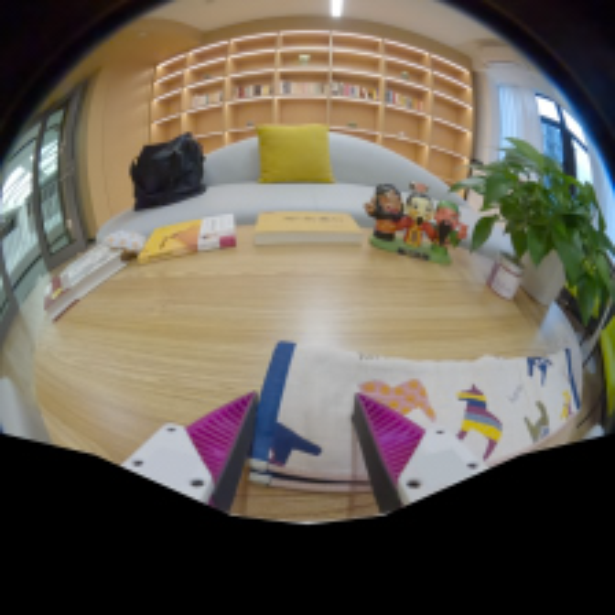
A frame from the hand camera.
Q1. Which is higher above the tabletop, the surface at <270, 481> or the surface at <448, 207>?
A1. surface at <448, 207>

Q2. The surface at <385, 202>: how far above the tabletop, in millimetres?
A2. 93

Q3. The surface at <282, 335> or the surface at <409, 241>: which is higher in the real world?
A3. surface at <409, 241>

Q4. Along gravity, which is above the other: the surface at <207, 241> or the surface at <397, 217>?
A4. surface at <397, 217>

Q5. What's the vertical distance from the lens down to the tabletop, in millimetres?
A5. 187

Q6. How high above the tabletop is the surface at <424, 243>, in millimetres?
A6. 20

